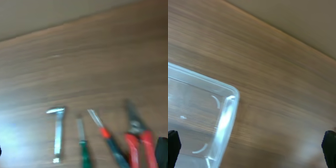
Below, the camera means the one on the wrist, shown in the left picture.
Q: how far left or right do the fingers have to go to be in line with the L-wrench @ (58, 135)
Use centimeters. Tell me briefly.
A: 4.8 cm left, roughly.
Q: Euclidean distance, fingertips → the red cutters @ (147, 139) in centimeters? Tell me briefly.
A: Distance is 27.8 cm.
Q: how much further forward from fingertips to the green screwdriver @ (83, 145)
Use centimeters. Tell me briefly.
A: 19.5 cm more.
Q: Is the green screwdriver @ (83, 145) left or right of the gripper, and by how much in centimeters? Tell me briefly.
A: Looks like 1.1 cm right.
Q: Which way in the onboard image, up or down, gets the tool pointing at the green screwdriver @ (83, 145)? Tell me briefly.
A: Head down to aim at the green screwdriver @ (83, 145).
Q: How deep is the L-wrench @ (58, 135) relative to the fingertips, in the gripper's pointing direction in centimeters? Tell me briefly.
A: 22.5 cm or so.
